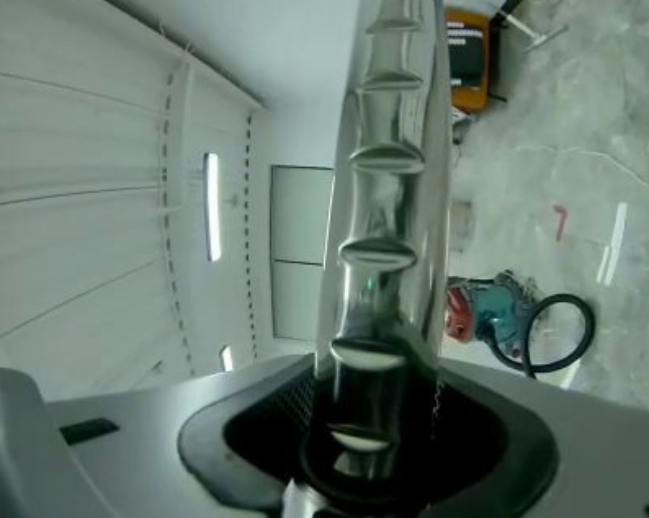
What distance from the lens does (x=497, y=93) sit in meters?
1.210

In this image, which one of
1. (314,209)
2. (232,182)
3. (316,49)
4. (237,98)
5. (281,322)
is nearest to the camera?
(316,49)

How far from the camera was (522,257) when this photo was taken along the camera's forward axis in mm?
1063

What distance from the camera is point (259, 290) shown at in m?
4.747

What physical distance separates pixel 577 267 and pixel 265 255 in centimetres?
438.5

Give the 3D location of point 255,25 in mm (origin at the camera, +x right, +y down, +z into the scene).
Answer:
(-650, -1898, 1559)

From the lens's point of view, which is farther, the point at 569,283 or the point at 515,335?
the point at 515,335

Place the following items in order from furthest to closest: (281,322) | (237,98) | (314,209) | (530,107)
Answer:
(281,322) → (314,209) → (237,98) → (530,107)

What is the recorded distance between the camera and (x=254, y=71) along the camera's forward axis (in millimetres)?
2477

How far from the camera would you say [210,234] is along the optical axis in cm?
264.3

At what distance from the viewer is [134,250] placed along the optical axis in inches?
81.08

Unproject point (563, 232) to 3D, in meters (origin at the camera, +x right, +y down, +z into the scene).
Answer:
(0.995, -0.092, 0.756)

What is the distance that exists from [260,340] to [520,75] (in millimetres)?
5566

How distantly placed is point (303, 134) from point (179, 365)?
12.226 feet

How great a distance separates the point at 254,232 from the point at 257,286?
1033 mm

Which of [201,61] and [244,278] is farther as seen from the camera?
[244,278]

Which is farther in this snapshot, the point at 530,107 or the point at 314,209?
the point at 314,209

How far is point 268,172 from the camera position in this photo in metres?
4.104

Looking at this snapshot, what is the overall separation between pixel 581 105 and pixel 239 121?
160.39 inches

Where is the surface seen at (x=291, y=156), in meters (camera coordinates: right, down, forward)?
(-0.580, -1.709, 3.975)

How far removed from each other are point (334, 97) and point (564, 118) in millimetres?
3210

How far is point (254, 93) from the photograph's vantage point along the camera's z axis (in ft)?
10.637

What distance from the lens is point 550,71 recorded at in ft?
2.273
